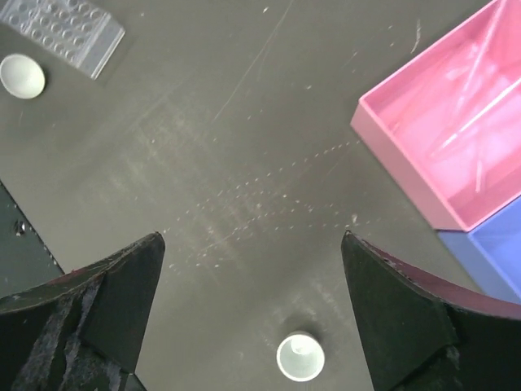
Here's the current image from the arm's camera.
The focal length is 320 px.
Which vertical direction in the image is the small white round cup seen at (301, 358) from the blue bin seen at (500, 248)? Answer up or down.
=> down
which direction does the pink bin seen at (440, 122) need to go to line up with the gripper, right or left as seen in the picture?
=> left
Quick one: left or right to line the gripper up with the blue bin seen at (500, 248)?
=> right
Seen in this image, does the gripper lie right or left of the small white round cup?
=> left
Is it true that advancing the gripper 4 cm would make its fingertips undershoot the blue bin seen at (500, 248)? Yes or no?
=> yes
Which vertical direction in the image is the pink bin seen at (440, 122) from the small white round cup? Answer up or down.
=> up
